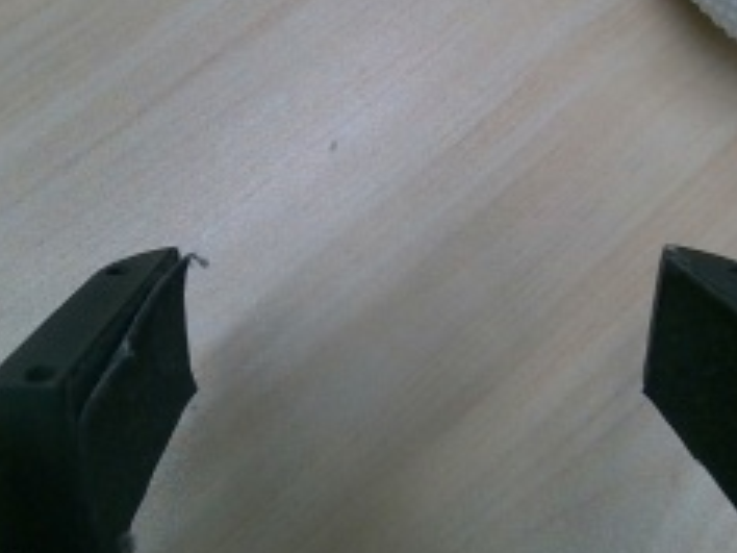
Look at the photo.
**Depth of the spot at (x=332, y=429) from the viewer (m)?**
0.130

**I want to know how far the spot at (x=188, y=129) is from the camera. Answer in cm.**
13.8

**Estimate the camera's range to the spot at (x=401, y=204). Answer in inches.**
5.5

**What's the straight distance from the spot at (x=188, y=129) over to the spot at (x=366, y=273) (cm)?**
4.7

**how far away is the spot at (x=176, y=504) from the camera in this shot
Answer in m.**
0.124

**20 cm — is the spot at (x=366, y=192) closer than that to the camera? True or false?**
True.

